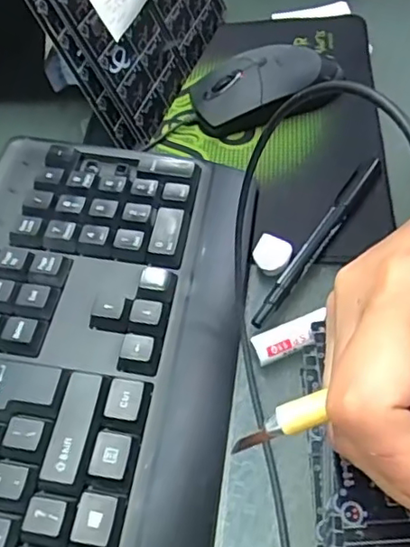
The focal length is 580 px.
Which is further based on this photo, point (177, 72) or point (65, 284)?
point (177, 72)

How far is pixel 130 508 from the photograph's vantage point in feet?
0.840

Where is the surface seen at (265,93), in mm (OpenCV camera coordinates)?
(42, -124, 385)

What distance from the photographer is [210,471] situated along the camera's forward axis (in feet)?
0.888

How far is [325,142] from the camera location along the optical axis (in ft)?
1.277

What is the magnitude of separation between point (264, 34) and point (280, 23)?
1.7cm

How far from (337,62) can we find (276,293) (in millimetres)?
211

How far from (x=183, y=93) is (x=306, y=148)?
0.114 meters

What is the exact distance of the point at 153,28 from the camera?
0.409 meters

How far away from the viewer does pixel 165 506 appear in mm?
260

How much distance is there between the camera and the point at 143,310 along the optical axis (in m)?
0.295

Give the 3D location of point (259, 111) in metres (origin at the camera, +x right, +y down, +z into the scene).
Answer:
(0.038, -0.113, 0.390)

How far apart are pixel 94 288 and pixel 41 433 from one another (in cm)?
7.7

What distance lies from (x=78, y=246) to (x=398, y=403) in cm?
20.4

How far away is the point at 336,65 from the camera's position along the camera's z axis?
0.420 m

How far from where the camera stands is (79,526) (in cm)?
24.4

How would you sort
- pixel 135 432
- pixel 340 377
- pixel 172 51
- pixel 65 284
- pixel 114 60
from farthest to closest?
pixel 172 51, pixel 114 60, pixel 65 284, pixel 135 432, pixel 340 377

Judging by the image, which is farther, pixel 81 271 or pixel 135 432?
pixel 81 271

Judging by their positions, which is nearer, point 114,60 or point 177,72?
point 114,60

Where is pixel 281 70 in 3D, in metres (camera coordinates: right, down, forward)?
(0.053, -0.140, 0.386)

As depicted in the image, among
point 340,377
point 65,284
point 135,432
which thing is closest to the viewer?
point 340,377

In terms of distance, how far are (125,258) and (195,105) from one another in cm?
14.5

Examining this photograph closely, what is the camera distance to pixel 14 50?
405mm
